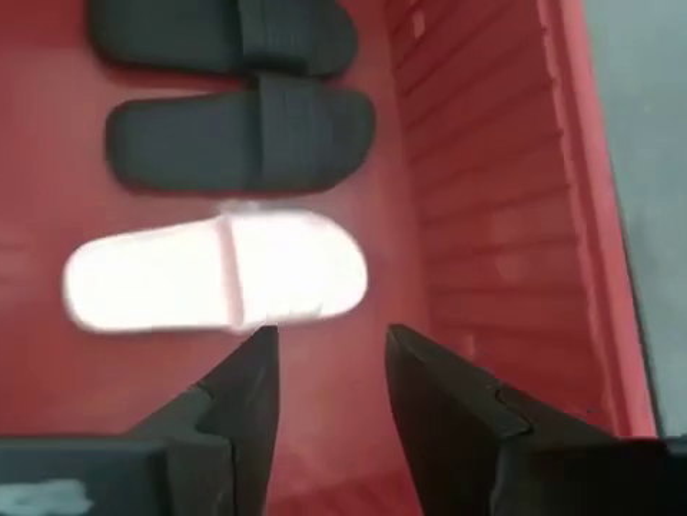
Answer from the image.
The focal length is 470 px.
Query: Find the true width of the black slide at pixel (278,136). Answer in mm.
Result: Approx. 84 mm
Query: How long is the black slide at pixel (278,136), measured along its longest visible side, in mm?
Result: Approx. 232 mm
